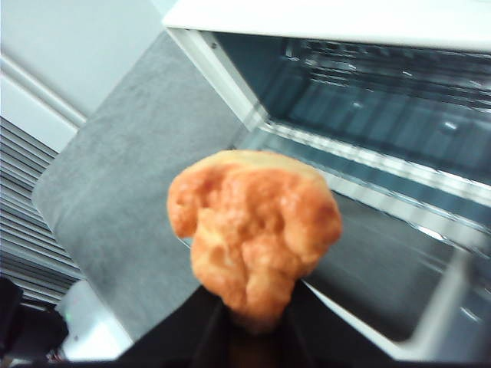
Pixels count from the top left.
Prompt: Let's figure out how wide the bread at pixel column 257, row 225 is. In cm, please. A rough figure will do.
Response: About 4 centimetres.

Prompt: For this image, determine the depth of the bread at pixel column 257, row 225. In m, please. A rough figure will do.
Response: About 0.08 metres.

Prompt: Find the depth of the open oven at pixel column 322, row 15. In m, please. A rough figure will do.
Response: About 0.21 metres.

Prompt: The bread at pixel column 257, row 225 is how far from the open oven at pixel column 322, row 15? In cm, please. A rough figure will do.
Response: About 17 centimetres.

